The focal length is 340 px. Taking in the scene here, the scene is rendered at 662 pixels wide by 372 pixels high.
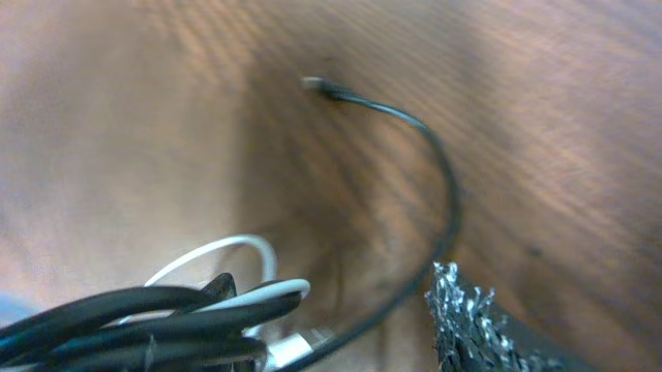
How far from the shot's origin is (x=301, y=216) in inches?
7.80

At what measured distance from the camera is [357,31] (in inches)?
9.86

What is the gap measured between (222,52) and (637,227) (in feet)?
0.96

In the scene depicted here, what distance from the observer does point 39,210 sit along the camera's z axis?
0.824 feet

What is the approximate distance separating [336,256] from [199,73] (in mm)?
192

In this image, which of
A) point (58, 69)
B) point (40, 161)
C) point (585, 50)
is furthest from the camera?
point (58, 69)

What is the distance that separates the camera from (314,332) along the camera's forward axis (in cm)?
17.0

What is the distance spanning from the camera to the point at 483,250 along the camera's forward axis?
0.17 meters

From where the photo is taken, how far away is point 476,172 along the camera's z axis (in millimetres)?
185

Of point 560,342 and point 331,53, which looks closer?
point 560,342

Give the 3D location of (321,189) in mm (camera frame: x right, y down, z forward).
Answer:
(-4, 3, 203)

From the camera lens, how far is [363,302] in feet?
0.56

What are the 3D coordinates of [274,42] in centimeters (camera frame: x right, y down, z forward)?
(-4.2, -11.3, 26.7)

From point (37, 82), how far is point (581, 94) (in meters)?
0.45

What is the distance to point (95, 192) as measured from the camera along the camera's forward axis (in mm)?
245

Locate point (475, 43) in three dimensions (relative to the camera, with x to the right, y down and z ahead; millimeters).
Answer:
(98, -93, 221)

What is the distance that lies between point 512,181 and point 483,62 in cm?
8.4

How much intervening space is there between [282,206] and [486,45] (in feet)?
0.55

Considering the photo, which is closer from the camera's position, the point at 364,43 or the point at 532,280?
the point at 532,280

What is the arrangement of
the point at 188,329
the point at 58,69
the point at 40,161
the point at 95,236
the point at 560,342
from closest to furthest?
the point at 188,329 → the point at 560,342 → the point at 95,236 → the point at 40,161 → the point at 58,69

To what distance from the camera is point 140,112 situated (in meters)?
0.27

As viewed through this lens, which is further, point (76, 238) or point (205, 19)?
point (205, 19)

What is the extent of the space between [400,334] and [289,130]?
0.462 feet
